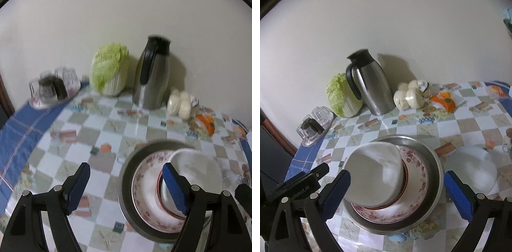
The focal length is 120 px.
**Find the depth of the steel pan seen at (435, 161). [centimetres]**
21.5 centimetres

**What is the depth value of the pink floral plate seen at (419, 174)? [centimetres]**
22.4 centimetres

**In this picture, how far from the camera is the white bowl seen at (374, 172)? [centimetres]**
20.8 centimetres

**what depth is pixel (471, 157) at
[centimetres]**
22.2 centimetres

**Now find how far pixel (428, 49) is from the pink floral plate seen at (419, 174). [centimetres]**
47.4 centimetres

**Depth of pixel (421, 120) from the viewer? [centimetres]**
38.7 centimetres

